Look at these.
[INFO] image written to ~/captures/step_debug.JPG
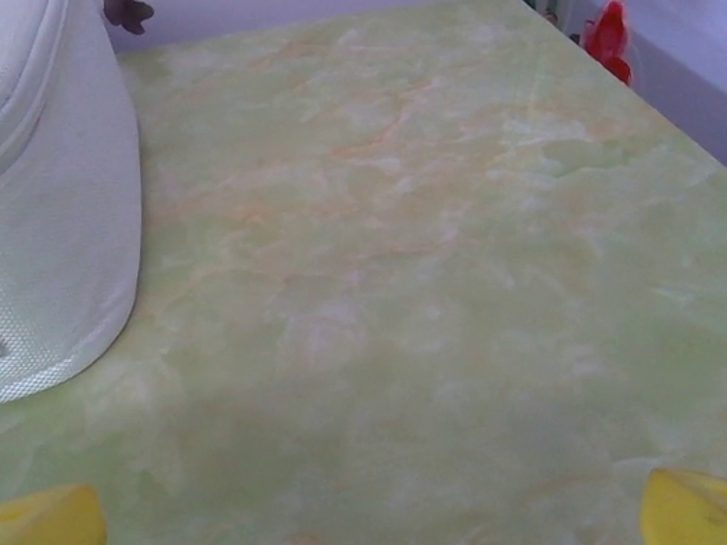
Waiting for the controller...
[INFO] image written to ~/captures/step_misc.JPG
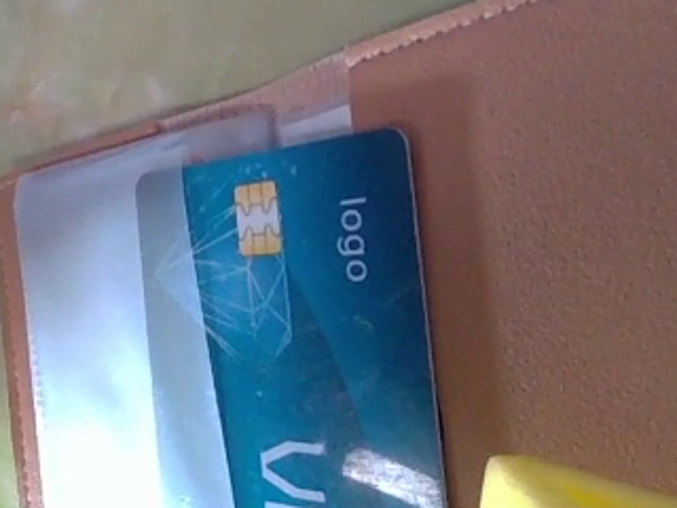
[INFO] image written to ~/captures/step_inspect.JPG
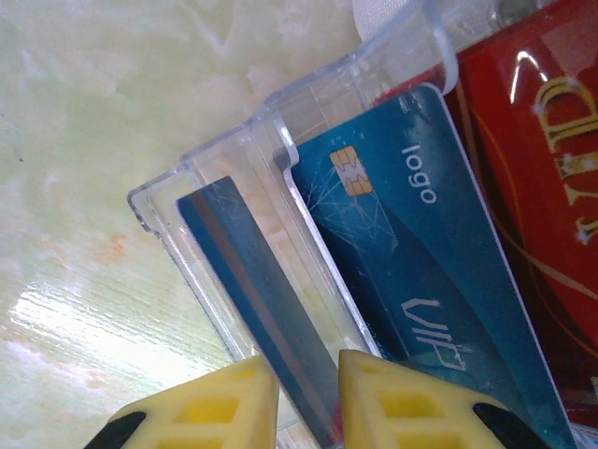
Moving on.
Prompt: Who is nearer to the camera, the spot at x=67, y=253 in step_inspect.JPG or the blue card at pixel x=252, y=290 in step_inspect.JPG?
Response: The blue card at pixel x=252, y=290 in step_inspect.JPG.

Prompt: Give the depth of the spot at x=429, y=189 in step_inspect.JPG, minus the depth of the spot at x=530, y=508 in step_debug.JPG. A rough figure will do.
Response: -3 inches.

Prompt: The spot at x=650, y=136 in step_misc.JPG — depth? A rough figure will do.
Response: 4 inches.

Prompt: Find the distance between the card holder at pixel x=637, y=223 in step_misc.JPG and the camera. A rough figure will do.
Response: 4 inches.

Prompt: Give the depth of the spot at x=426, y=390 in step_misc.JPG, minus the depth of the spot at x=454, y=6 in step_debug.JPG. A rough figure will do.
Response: -11 inches.

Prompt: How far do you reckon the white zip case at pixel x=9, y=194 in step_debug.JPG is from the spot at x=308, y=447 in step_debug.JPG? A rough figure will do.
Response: 4 inches.

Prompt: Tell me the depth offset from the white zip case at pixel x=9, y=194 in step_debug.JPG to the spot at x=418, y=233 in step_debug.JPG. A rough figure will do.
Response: 4 inches.

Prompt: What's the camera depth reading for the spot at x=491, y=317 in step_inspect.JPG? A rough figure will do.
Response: 3 inches.

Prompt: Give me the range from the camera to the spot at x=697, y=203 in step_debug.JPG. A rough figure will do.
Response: 10 inches.

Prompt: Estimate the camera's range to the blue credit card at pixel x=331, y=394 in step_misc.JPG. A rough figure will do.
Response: 5 inches.

